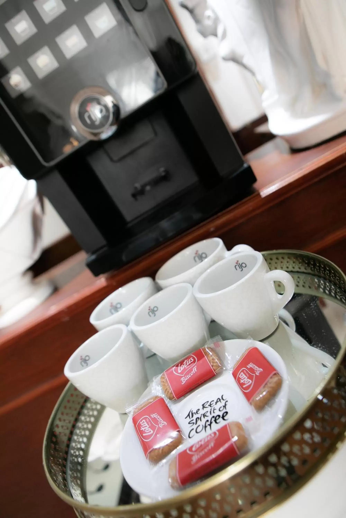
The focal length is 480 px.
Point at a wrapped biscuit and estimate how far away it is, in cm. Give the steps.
Position in the image: (207, 455)
Opposite edges: (168, 480), (244, 430)
Apparent span = √((244 - 168)² + (480 - 430)²) = 91 px
Physical span ≈ 6.6 cm
Depth = focal length × physical span / apparent span = 480 × 6.6 / 91 = 34.8 cm
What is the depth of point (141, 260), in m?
0.584
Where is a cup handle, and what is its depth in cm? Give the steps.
Position in the image: (272, 291)
Opposite edges: (278, 270), (278, 312)
Apparent span = 312 - 270 = 42 px
Physical span ≈ 3.8 cm
Depth = focal length × physical span / apparent span = 480 × 3.8 / 42 = 43.4 cm
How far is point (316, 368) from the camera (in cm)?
42.8
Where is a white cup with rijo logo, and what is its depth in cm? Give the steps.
Position in the image: (244, 295)
Opposite edges: (197, 280), (282, 306)
Apparent span = √((282 - 197)² + (306 - 280)²) = 89 px
Physical span ≈ 8.1 cm
Depth = focal length × physical span / apparent span = 480 × 8.1 / 89 = 43.7 cm
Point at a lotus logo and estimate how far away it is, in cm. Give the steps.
Position in the image: (202, 443)
Opposite edges: (188, 452), (218, 432)
Apparent span = √((218 - 188)² + (452 - 432)²) = 36 px
Physical span ≈ 2.7 cm
Depth = focal length × physical span / apparent span = 480 × 2.7 / 36 = 36.0 cm
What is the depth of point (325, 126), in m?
0.538
